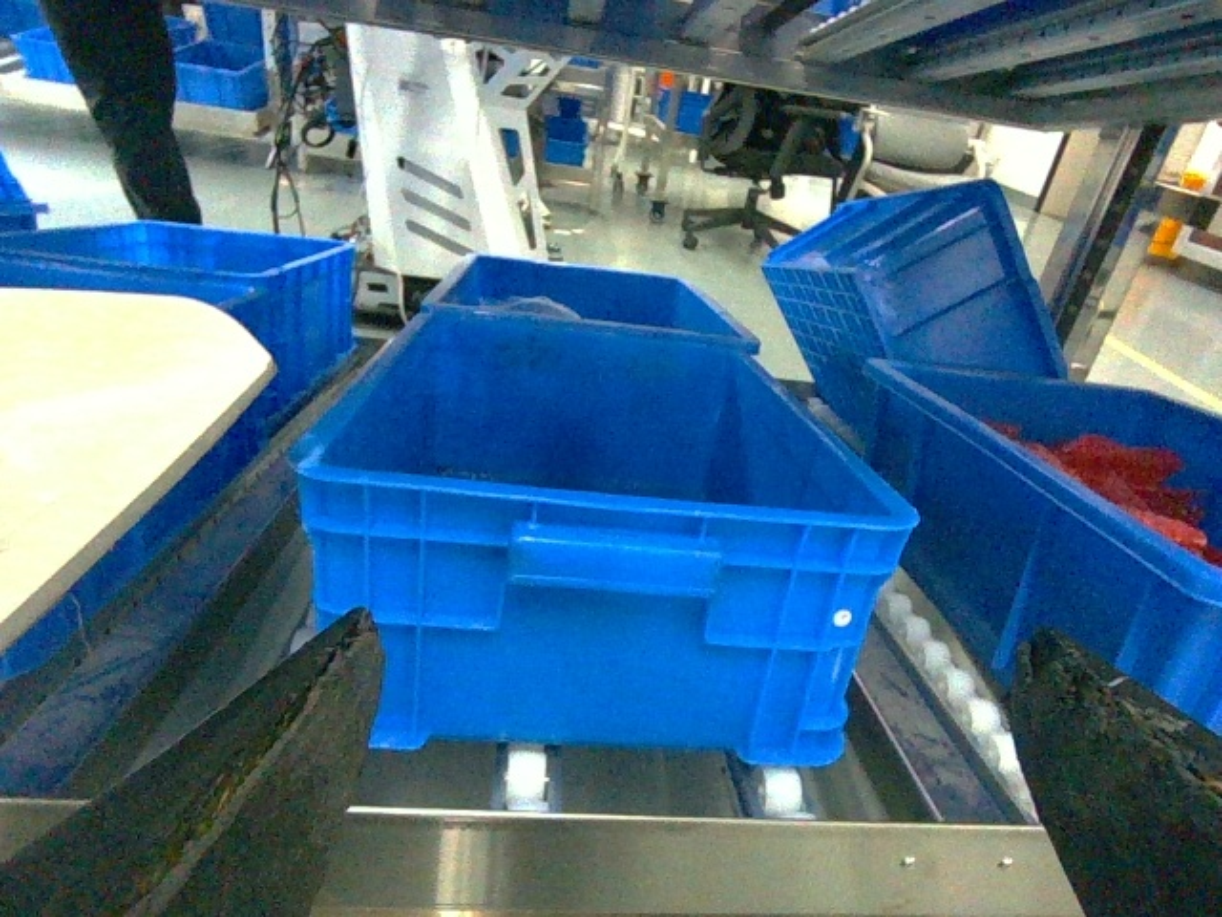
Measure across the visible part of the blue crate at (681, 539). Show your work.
True size ≈ 30.1 cm
Opposite edges: (303, 524), (900, 548)
Size in pixels = √((900 − 303)² + (548 − 524)²) = 597 px
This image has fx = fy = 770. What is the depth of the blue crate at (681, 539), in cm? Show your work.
Depth = focal length × true size ÷ size in pixels = 770 × 30.1 ÷ 597 = 38.8 cm
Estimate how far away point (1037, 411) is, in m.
0.85
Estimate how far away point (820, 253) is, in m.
1.03
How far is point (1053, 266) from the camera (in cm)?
109.0
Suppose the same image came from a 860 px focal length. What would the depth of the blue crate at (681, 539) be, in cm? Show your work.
Depth = focal length × true size ÷ size in pixels = 860 × 30.1 ÷ 597 = 43.4 cm
